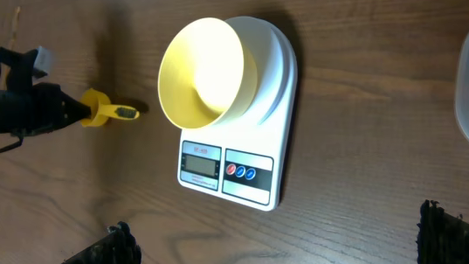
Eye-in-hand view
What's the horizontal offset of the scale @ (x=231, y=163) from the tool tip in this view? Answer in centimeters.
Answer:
4.6 centimeters left to line up with the scale @ (x=231, y=163).
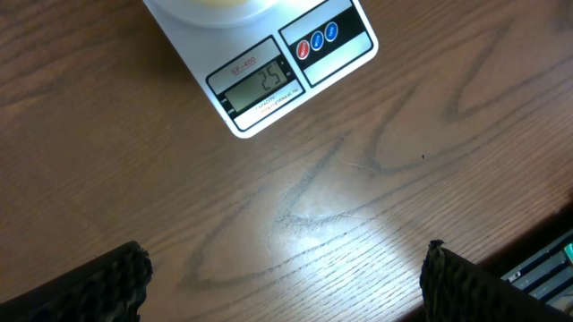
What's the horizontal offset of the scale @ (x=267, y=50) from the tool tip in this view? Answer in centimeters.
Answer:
1.8 centimeters left to line up with the scale @ (x=267, y=50).
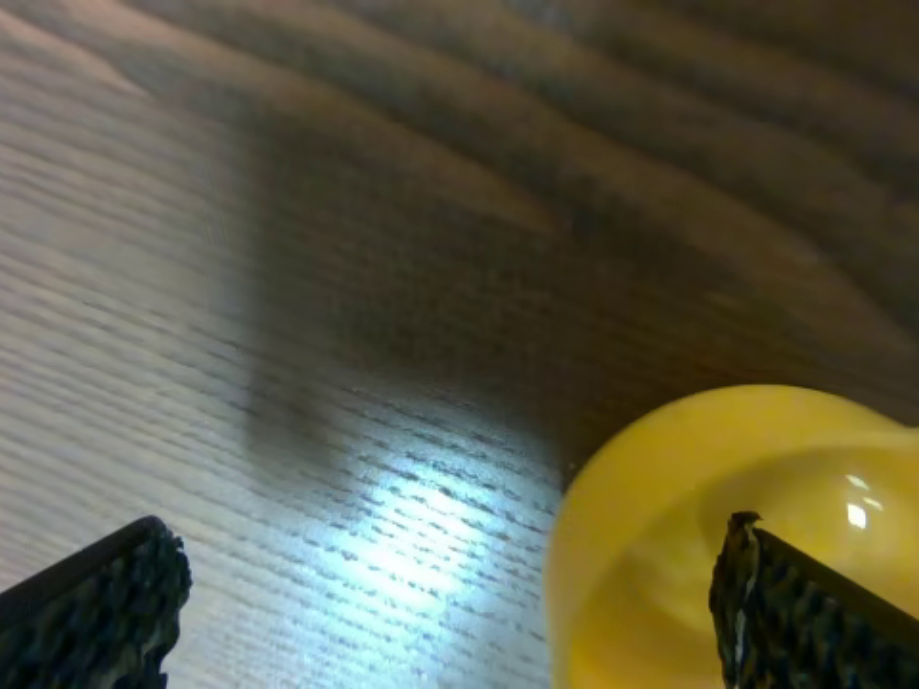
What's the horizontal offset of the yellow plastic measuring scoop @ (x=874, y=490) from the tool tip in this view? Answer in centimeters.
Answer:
7.0 centimeters right to line up with the yellow plastic measuring scoop @ (x=874, y=490).
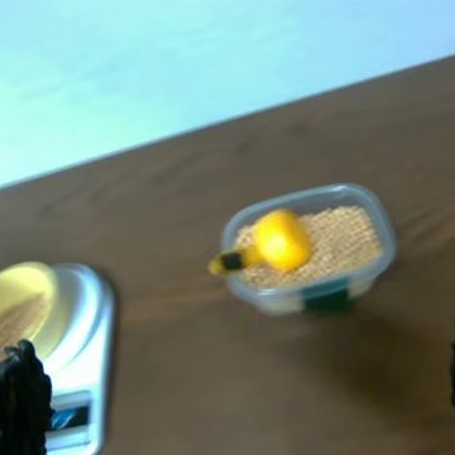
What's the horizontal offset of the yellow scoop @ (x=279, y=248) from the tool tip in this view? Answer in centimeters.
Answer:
4.1 centimeters right to line up with the yellow scoop @ (x=279, y=248).
